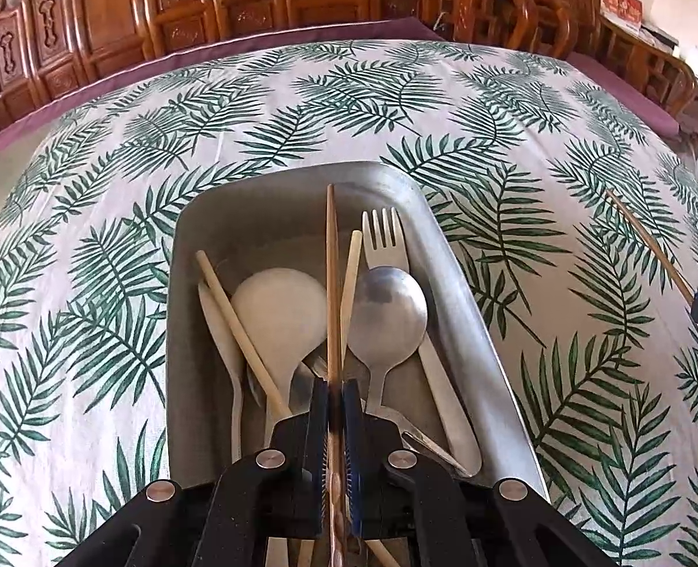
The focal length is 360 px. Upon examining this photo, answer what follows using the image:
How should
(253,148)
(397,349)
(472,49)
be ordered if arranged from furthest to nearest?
1. (472,49)
2. (253,148)
3. (397,349)

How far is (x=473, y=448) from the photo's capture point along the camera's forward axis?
142mm

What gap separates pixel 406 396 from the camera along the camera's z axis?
6.45 inches

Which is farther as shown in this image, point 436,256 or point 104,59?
point 104,59

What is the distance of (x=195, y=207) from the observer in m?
0.166

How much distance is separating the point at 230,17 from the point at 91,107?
718mm

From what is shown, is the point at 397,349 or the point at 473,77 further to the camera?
the point at 473,77

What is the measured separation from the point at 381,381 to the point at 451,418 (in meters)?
0.038

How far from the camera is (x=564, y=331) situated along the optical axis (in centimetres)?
18.6

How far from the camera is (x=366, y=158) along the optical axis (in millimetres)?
275

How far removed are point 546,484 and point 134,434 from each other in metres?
0.213

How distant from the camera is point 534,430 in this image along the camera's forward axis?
153 millimetres

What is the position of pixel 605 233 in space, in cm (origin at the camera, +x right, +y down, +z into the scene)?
(21.4, -4.4, 23.7)

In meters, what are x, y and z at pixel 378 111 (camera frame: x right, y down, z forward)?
(0.031, -0.171, 0.324)

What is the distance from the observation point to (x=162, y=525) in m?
0.049

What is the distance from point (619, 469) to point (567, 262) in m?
0.143

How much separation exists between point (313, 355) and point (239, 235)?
3.22 inches

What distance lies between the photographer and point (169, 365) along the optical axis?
117mm

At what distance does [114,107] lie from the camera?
0.382m

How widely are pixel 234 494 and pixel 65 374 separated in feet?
0.613

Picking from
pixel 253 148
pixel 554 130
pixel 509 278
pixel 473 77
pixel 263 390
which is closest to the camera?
pixel 263 390

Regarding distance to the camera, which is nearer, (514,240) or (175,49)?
(514,240)

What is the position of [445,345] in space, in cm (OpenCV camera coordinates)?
(4.9, 3.1, 17.3)
